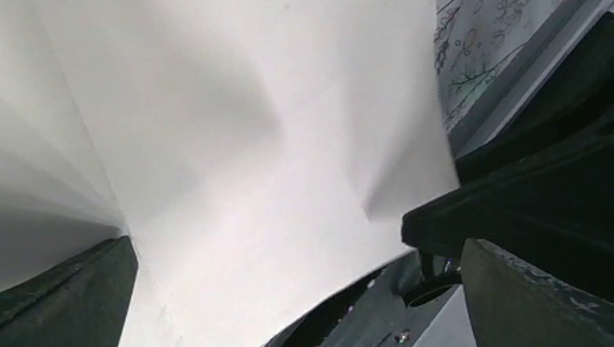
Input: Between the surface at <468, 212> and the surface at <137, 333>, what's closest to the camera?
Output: Of the surface at <468, 212> and the surface at <137, 333>, the shallower in depth is the surface at <137, 333>.
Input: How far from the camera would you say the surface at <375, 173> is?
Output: The surface at <375, 173> sits 23.4 centimeters from the camera.
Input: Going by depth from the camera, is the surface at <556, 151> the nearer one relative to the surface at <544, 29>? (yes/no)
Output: yes
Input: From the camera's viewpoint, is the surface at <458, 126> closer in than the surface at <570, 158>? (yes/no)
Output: no
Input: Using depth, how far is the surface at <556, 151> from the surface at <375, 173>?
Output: The surface at <375, 173> lies at a distance from the surface at <556, 151> of about 6.6 centimeters.
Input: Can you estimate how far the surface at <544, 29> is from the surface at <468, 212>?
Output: The real-world distance between the surface at <468, 212> and the surface at <544, 29> is approximately 14.0 centimeters.
